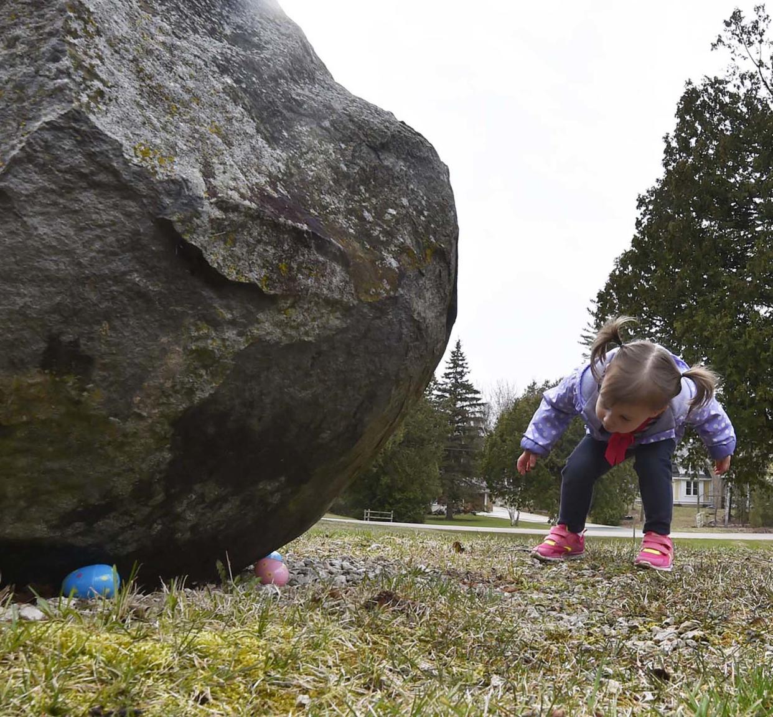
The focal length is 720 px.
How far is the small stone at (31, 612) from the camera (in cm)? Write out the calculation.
Edge pixels: (18, 614), (44, 614)
Real size ≈ 8.2 cm
Size in the image = 44 - 18 = 26 px
Distance = focal length * real size / size in the image = 720 * 8.2 / 26 = 227.1 cm
